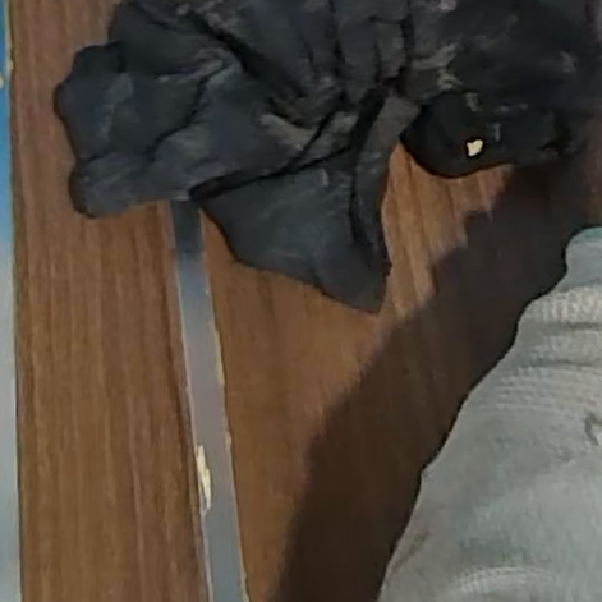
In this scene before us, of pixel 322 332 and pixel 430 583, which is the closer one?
pixel 430 583

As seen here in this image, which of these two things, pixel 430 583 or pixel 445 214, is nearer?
pixel 430 583

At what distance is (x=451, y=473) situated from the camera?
0.591 feet

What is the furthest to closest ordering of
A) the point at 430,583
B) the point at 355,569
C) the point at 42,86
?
the point at 42,86 → the point at 355,569 → the point at 430,583

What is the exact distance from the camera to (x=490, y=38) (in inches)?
8.44

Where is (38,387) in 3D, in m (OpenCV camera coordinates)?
(-0.064, 0.021, 0.228)

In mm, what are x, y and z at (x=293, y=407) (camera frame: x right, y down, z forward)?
(-2, 26, 226)

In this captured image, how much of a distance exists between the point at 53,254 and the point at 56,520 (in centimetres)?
6.8

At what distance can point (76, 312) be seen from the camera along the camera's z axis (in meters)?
0.235

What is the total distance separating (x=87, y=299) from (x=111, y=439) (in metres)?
0.037

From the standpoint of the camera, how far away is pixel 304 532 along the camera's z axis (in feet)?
0.705

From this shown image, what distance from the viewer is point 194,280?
237 millimetres

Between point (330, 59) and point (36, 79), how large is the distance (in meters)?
0.093

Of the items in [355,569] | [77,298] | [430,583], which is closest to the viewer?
[430,583]

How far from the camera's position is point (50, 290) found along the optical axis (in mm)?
237

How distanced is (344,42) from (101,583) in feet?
0.445

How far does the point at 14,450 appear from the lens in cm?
22.3

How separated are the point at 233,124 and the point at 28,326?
0.240 feet

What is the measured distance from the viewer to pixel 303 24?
0.213 metres

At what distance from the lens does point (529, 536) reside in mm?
153

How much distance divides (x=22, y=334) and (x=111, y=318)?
2.3 centimetres

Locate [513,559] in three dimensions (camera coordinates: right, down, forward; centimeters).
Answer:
(3.4, 4.1, 15.1)
